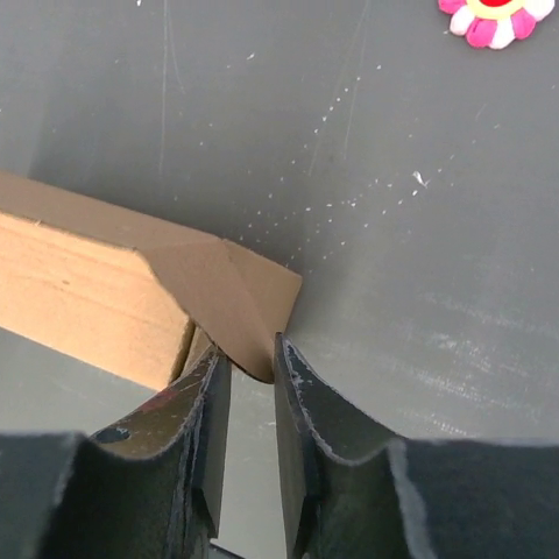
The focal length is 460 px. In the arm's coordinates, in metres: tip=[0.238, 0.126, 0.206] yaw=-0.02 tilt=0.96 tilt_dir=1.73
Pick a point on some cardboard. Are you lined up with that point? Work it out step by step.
Cardboard: at (107, 284)
Going straight down, the gripper lands at: (319, 328)
Offset right in the image ≈ -0.054 m
Offset up in the image ≈ 0.021 m
Image right, in the arm's axes = (cos(yaw), sin(yaw)) = (cos(-0.02), sin(-0.02)) = (1.000, -0.020)
Image up, in the arm's axes = (-sin(yaw), cos(yaw)) = (0.020, 1.000)
Move = offset right · image right + offset up · image up = -0.054 · (1.000, -0.020) + 0.021 · (0.020, 1.000) = (-0.054, 0.022) m
New position = tip + move = (0.238, 0.126) + (-0.054, 0.022) = (0.184, 0.148) m
Distance to move = √((-0.054)² + 0.022²) = 0.058 m
Lined up (within 0.02 m)? 0.058 ≥ 0.02, so no
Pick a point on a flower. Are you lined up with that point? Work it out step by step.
Flower: at (490, 23)
Going straight down, the gripper lands at: (319, 328)
Offset right in the image ≈ 0.118 m
Offset up in the image ≈ 0.205 m
Image right, in the arm's axes = (cos(yaw), sin(yaw)) = (cos(-0.02), sin(-0.02)) = (1.000, -0.020)
Image up, in the arm's axes = (-sin(yaw), cos(yaw)) = (0.020, 1.000)
Move = offset right · image right + offset up · image up = 0.118 · (1.000, -0.020) + 0.205 · (0.020, 1.000) = (0.122, 0.203) m
New position = tip + move = (0.238, 0.126) + (0.122, 0.203) = (0.360, 0.329) m
Distance to move = √(0.122² + 0.203²) = 0.237 m
Lined up (within 0.02 m)? 0.237 ≥ 0.02, so no
